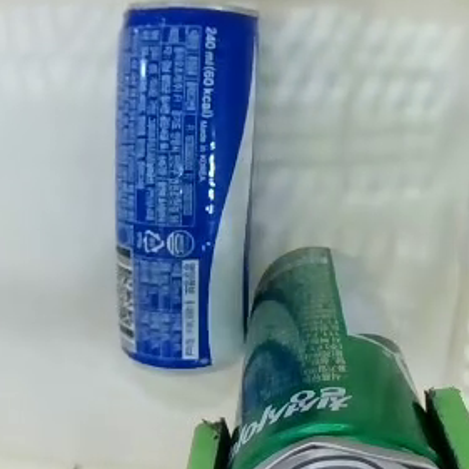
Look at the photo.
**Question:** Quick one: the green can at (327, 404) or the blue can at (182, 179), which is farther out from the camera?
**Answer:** The blue can

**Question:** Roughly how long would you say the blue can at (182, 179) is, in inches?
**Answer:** Approximately 5.0 in

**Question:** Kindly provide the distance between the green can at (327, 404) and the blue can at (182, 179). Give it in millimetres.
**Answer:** Approximately 109 mm

